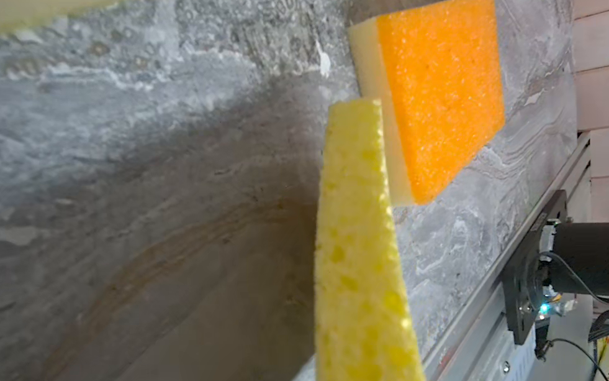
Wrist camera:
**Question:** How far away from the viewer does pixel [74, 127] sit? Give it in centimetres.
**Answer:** about 10.2cm

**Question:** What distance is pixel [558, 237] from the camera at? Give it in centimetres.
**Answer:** about 34.9cm

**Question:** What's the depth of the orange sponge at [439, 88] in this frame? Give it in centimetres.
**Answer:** about 18.7cm

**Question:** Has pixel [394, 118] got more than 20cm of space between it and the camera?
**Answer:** no

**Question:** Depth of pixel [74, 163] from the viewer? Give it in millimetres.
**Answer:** about 101mm

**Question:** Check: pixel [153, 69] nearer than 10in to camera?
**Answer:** yes

